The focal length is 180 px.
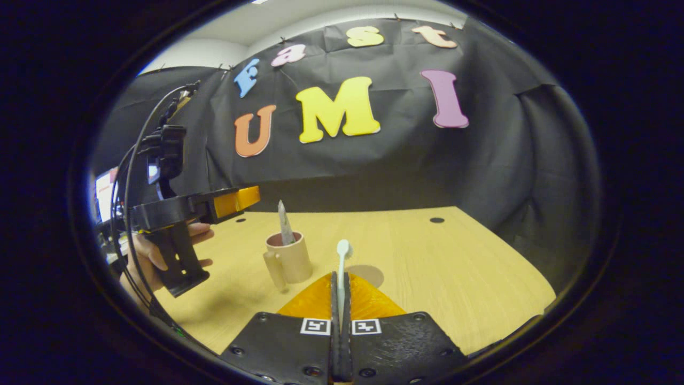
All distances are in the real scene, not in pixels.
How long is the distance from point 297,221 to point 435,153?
632 millimetres

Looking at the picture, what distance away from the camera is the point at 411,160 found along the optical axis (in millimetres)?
611

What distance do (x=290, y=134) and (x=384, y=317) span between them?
827mm

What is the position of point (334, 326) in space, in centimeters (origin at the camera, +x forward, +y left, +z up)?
(6.5, 0.5, -7.6)

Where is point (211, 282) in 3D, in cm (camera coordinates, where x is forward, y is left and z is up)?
(25.2, 30.0, -21.7)

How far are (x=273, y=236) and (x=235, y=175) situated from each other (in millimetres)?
791

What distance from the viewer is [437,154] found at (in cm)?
57.0

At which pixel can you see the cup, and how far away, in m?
[288,260], 0.263 m

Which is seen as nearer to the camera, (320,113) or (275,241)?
(275,241)

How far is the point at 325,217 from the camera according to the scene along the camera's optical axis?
27.51 inches

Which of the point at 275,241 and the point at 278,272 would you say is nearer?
the point at 278,272

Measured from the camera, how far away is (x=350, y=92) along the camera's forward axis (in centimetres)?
62.1

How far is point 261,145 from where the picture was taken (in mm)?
791

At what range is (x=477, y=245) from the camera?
1.025ft

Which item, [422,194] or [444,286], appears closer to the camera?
[444,286]

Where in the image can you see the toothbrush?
[341, 267]

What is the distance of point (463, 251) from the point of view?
308 mm

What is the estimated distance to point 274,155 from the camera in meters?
0.768

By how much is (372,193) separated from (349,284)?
0.600 m
